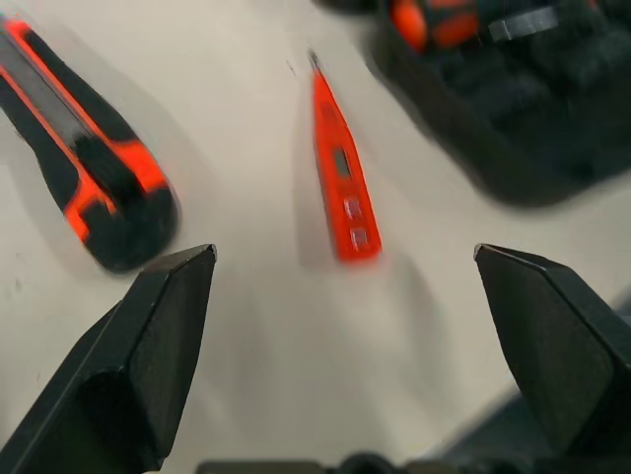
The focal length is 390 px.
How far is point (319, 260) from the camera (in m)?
0.15
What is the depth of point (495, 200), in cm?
16.7
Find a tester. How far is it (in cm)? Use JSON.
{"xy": [340, 173], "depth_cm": 16.0}
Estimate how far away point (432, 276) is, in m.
0.15
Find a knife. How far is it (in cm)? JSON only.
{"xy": [89, 188], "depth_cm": 14.1}
